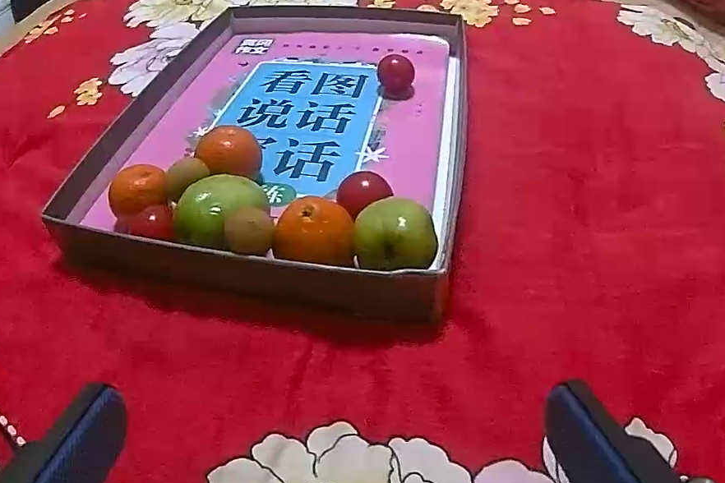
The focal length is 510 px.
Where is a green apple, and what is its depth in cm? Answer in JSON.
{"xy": [392, 230], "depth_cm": 21.7}
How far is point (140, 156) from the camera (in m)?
0.34
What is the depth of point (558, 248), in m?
0.26
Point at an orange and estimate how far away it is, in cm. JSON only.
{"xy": [314, 230], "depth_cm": 22.8}
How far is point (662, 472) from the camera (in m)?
0.07
